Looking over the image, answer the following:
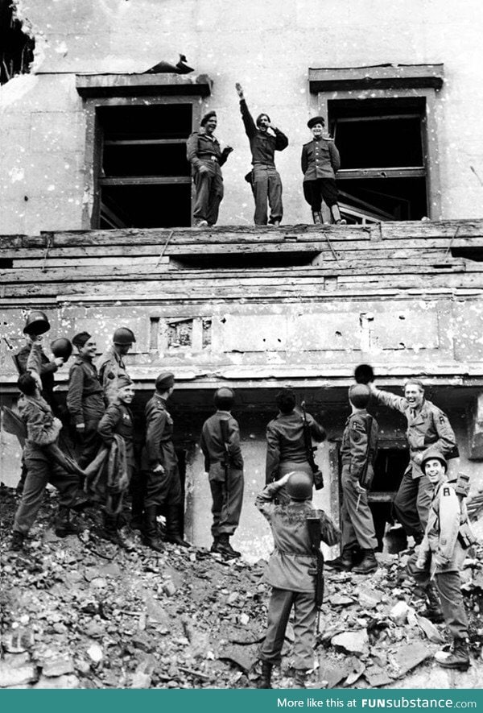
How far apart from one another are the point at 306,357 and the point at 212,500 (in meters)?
2.09

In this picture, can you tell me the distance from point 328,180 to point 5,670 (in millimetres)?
7893

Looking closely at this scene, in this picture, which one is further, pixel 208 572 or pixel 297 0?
pixel 297 0

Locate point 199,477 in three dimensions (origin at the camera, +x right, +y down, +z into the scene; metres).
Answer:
(-0.52, 1.49, 15.04)

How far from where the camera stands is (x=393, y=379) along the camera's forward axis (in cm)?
1439

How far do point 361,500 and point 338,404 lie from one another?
206 centimetres

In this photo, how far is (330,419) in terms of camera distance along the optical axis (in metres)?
15.1

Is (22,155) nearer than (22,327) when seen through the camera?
No

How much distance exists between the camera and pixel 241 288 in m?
15.0

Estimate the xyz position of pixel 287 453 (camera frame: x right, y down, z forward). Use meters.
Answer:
(0.51, 1.06, 13.38)

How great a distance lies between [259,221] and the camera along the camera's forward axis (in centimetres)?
1600

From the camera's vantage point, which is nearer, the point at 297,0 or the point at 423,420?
the point at 423,420

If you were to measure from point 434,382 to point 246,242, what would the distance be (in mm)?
3009

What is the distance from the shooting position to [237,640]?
12.0 metres

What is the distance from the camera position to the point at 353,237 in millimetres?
15375

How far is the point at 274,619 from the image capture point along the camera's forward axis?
1093 centimetres

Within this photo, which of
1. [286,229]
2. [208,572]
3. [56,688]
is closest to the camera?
[56,688]

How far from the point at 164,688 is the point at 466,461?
5.27 m

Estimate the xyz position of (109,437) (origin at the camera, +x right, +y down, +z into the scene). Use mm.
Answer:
(-1419, 863, 13047)

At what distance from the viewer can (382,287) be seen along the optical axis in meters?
14.9

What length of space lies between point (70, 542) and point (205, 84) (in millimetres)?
7737

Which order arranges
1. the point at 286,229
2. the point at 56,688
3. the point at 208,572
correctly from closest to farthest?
the point at 56,688 → the point at 208,572 → the point at 286,229

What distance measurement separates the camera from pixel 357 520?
42.8 feet
